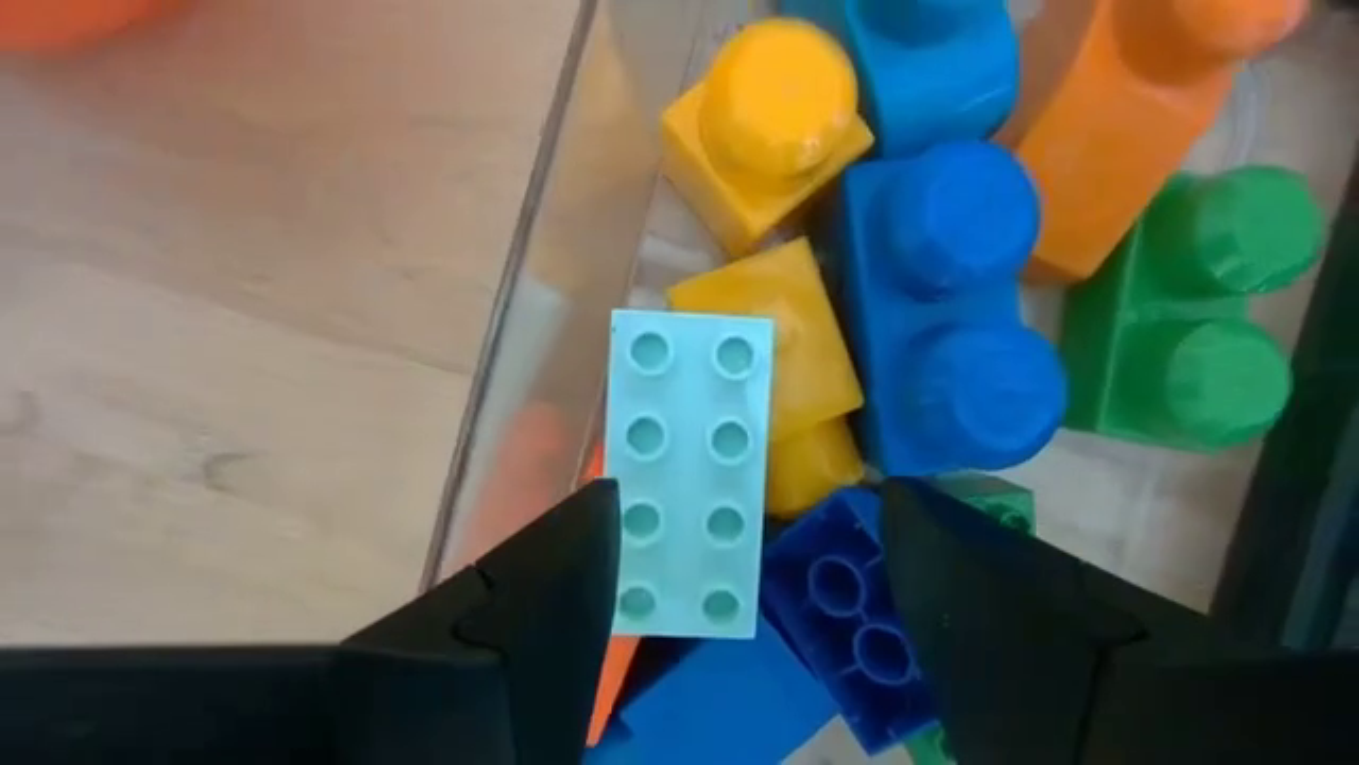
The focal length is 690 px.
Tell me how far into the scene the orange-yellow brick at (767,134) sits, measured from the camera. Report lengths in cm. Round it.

12 cm

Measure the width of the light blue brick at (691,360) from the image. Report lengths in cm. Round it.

3 cm

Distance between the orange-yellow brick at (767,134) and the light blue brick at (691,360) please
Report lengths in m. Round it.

0.04 m

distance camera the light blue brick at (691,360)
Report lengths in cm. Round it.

13 cm

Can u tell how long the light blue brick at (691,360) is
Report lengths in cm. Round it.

6 cm

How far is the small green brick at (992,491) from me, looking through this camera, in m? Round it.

0.16 m

